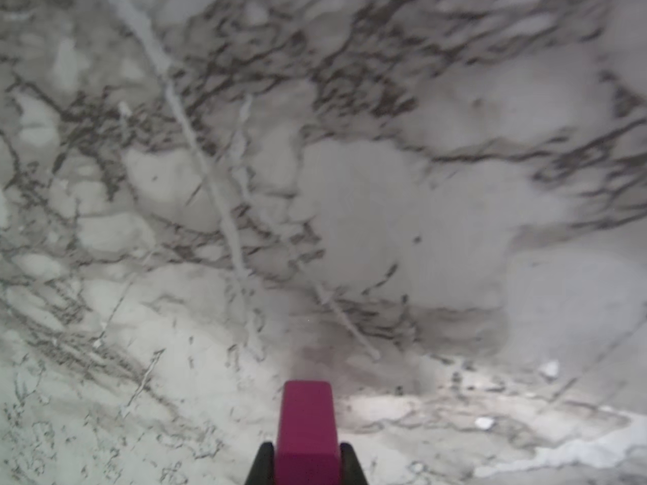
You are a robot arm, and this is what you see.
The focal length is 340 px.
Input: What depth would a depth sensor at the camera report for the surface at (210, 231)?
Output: 4.2 inches
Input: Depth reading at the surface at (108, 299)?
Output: 4.9 inches
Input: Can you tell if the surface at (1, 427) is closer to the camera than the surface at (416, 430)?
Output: no
